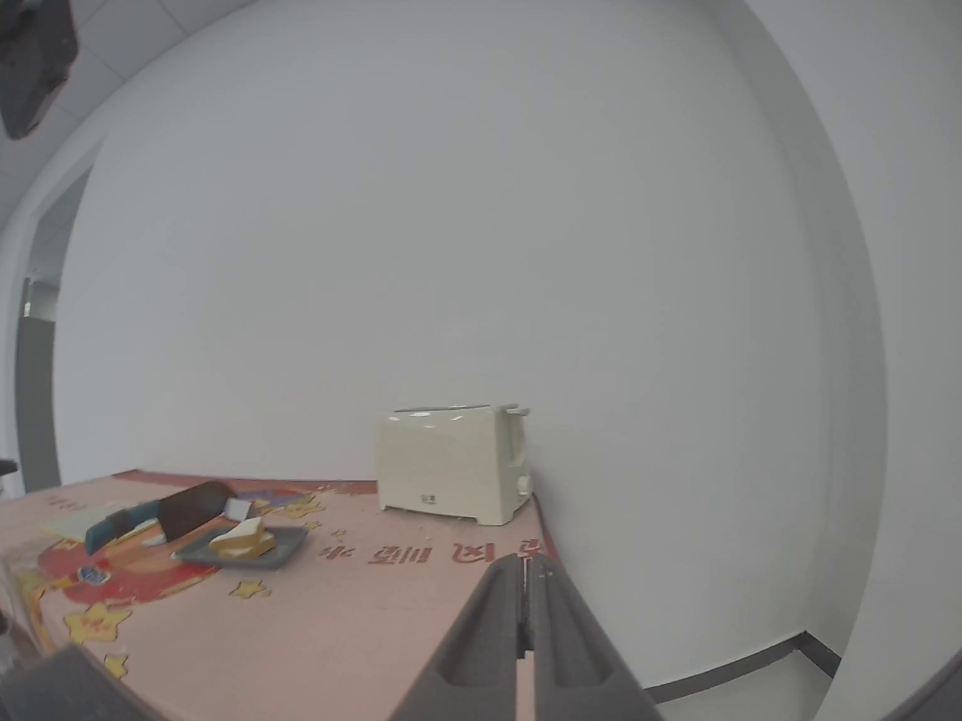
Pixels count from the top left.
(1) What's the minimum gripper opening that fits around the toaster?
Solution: 15.3cm.
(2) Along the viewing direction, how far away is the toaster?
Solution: 42.9cm.
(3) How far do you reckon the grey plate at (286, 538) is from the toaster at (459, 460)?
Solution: 25.9cm.
